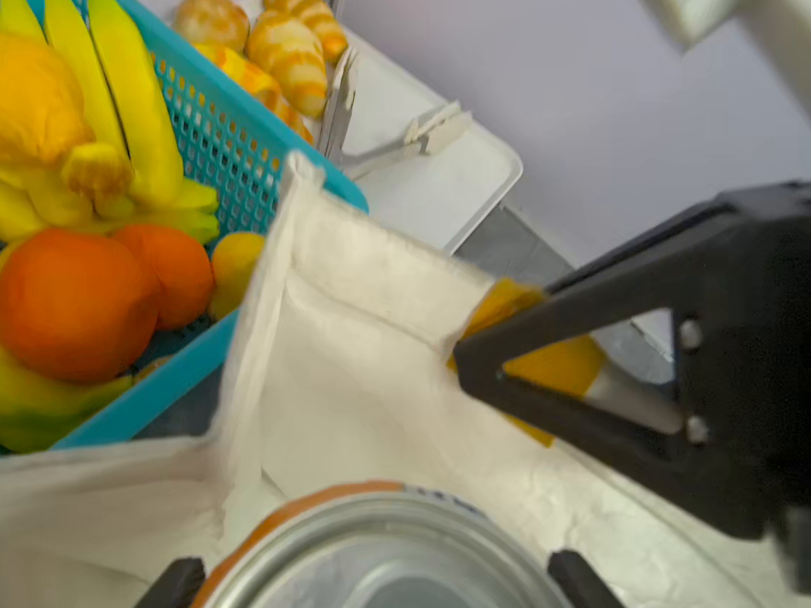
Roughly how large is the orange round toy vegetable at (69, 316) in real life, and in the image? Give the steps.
Actual size ≈ 7.2 cm
Endpoints: (41, 373), (109, 239)
Apparent size = sqrt((109 - 41)^2 + (373 - 239)^2) = 150 px
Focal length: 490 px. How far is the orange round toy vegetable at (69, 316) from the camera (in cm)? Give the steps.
Depth = focal length * actual size / apparent size = 490 * 7.2 / 150 = 23.5 cm
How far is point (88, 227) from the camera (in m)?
0.313
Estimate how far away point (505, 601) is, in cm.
7.5
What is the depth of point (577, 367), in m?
0.140
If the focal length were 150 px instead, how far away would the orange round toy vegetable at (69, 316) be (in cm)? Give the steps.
Depth = focal length * actual size / apparent size = 150 * 7.2 / 150 = 7.2 cm
